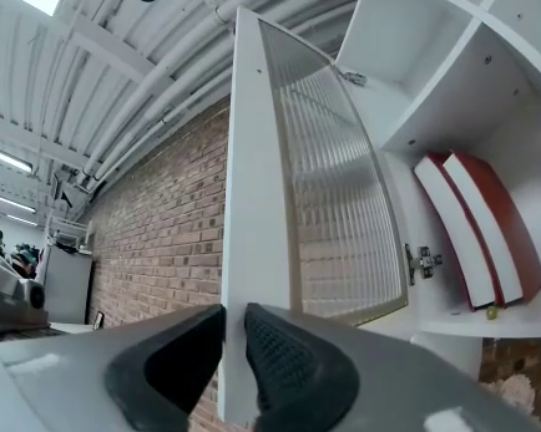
<question>Where in the image can you see the red brick wall?</question>
<answer>(155,230)</answer>
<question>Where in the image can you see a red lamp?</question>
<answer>Red lamp not found</answer>
<question>Estimate the camera's range to the point at (87,107).</question>
<answer>4.0 ft</answer>
